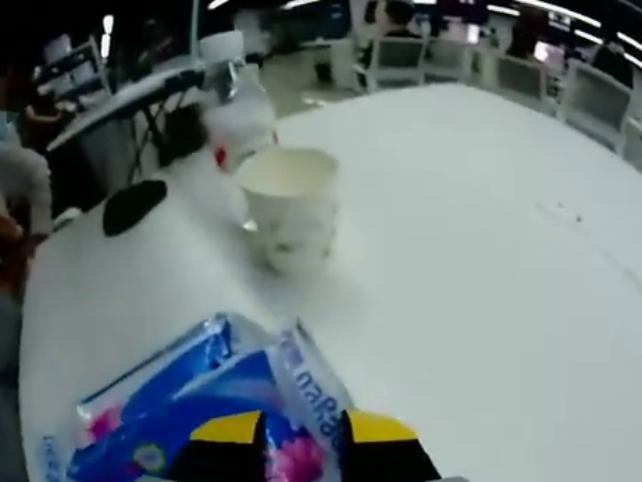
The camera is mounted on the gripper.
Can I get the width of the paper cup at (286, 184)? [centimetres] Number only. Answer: 5.5
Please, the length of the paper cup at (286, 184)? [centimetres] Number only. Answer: 9.2
